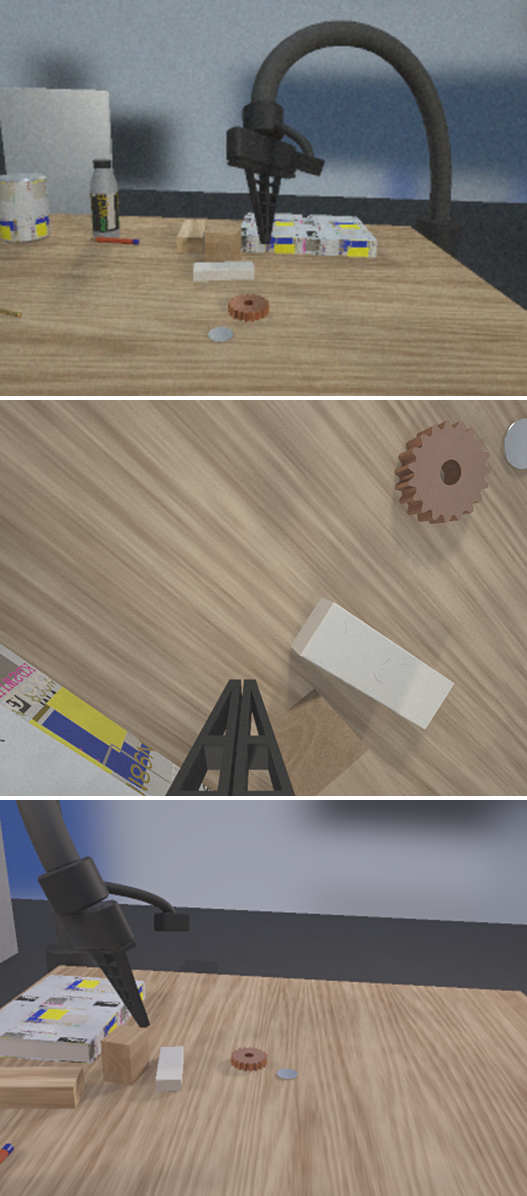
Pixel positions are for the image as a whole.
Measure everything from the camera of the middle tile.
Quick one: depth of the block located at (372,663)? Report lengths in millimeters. 152 millimeters
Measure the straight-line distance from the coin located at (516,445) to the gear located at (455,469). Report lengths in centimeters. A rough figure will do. 4 centimeters
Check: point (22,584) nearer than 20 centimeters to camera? yes
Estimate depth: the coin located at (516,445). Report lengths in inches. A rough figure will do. 7 inches
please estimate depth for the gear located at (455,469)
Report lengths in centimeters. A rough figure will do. 16 centimeters
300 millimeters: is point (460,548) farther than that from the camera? no
